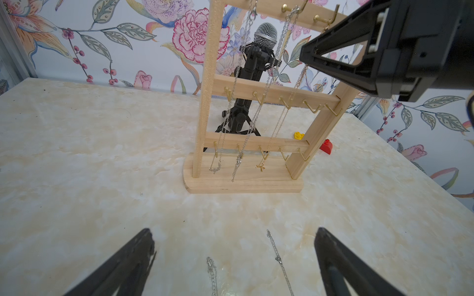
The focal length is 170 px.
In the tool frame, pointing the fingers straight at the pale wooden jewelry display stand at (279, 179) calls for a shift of 0.09 m right and 0.13 m down.
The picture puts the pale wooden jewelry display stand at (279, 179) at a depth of 0.34 m.
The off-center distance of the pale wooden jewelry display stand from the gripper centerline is 0.09 m right.
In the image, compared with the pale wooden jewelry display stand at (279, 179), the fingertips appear lower.
